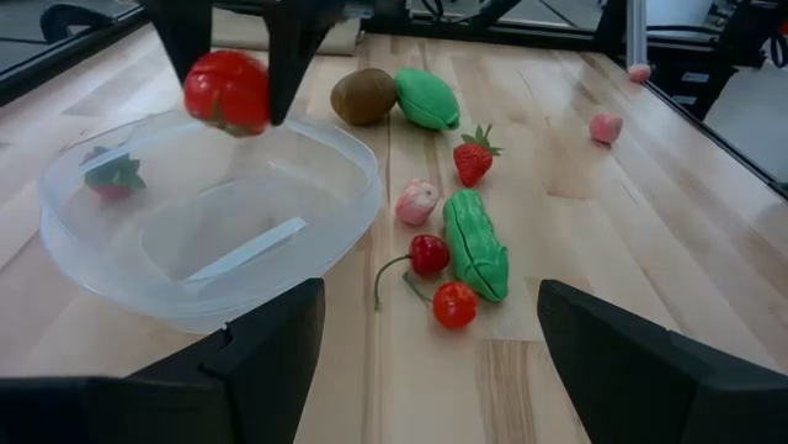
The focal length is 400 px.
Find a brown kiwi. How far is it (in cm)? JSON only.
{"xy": [363, 95], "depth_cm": 35.7}
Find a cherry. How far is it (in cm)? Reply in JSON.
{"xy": [429, 252], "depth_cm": 23.6}
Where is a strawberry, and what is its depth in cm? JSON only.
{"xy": [474, 157], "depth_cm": 30.5}
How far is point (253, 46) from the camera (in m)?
0.503
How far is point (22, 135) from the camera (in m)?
0.328
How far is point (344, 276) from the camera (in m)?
0.232
